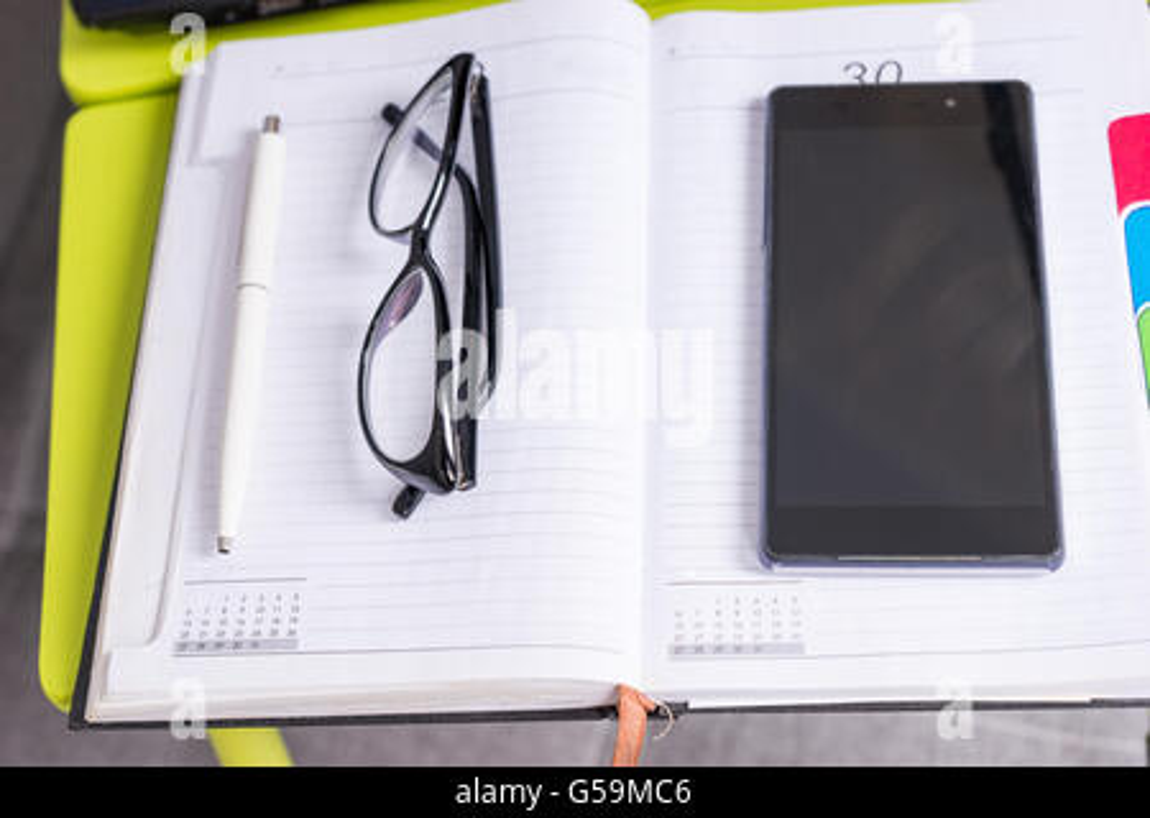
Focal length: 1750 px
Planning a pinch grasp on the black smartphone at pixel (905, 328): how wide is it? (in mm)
About 81 millimetres.
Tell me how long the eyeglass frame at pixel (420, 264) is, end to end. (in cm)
About 13.7 centimetres.
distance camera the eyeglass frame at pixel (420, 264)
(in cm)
About 52.7 centimetres.
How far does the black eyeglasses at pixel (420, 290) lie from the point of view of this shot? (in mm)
About 528 millimetres.
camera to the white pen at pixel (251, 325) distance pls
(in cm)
About 52.5 centimetres.
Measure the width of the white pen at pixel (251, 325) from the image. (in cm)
About 0.9 centimetres.
